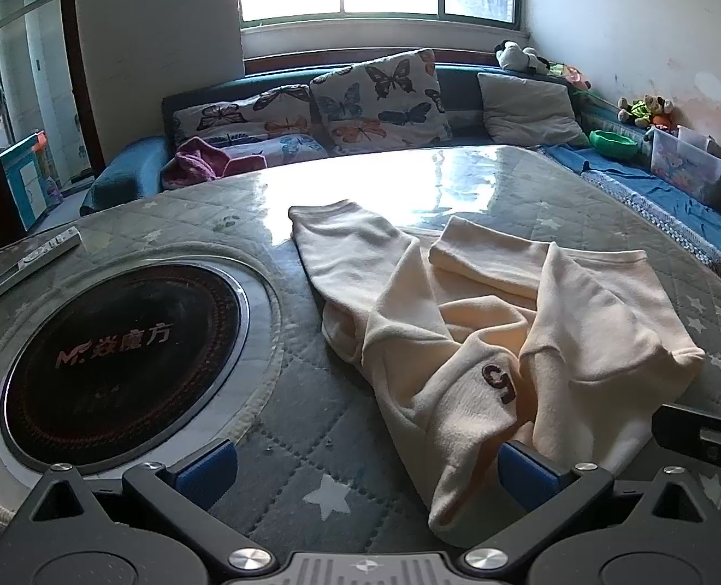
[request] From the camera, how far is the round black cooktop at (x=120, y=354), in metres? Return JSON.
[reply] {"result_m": 0.272}
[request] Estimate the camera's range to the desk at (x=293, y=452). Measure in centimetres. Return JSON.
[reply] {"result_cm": 19.8}
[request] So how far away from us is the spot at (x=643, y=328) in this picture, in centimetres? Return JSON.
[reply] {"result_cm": 22.3}
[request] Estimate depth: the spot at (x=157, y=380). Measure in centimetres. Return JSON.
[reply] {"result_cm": 25.0}
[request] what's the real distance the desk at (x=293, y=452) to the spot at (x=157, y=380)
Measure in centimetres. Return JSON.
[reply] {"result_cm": 12.0}
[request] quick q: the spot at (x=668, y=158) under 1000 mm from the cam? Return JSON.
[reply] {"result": false}
